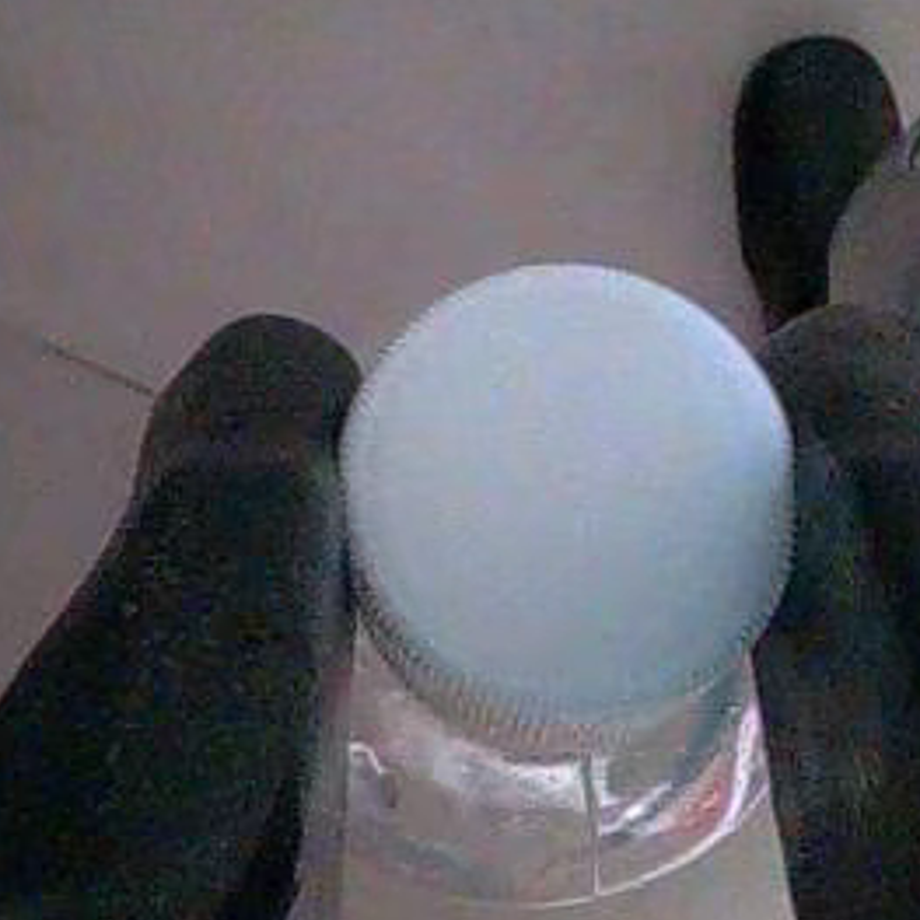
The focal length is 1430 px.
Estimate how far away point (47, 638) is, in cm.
7.0
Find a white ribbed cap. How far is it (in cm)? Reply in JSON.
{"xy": [568, 446], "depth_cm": 8.4}
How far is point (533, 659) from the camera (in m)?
0.080
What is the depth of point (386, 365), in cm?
8.6
